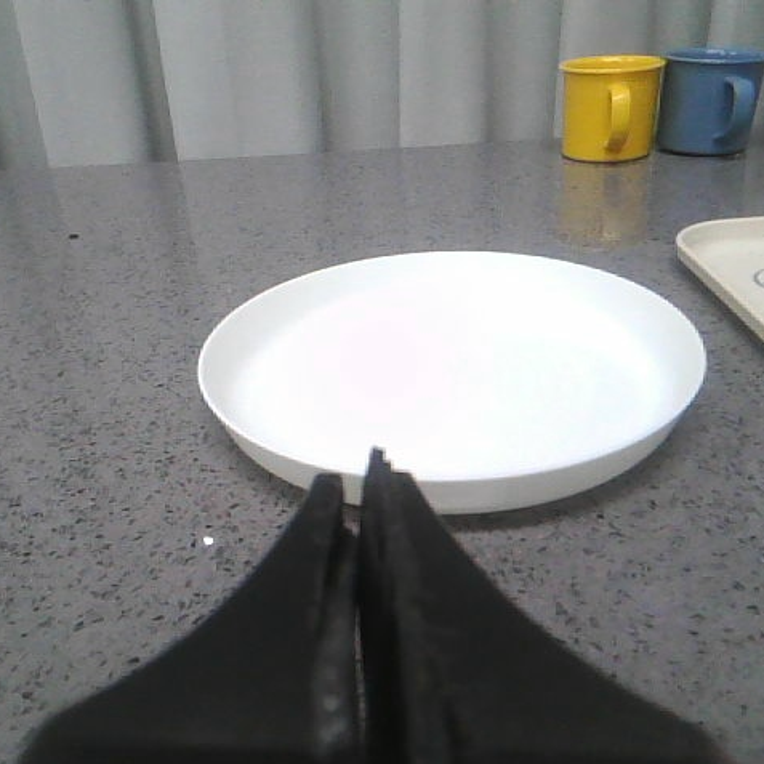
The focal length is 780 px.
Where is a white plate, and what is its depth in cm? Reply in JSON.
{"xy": [454, 369], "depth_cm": 31.5}
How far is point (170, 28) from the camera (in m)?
0.663
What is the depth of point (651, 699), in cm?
17.3
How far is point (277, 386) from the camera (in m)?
0.310
